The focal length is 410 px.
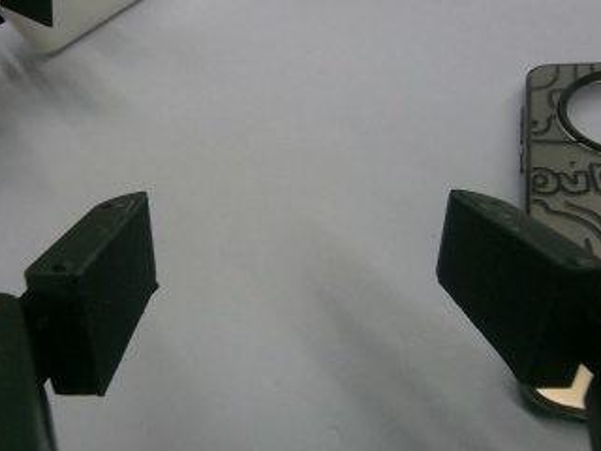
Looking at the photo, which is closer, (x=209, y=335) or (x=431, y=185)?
(x=209, y=335)

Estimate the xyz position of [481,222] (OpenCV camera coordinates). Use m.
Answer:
(0.039, -0.001, 0.091)

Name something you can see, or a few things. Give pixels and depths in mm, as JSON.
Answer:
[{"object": "case", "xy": [592, 149], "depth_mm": 174}]

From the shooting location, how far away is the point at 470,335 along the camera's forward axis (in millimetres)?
151

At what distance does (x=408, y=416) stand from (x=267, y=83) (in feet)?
0.69

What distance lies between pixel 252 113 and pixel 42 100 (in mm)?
199

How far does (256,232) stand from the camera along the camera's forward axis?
19.9 centimetres

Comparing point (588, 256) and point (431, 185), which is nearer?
point (588, 256)

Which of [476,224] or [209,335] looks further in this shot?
[209,335]

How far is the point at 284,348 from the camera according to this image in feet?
0.53

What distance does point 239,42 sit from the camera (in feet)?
1.00

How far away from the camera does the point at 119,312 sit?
8.0 cm

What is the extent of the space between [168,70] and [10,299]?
27.6 centimetres

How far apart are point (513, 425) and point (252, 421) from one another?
86mm

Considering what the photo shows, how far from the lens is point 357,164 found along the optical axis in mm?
211

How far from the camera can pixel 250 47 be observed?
0.30m

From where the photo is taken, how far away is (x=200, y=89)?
28.1cm

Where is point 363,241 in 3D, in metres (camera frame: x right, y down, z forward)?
(0.027, 0.007, 0.184)
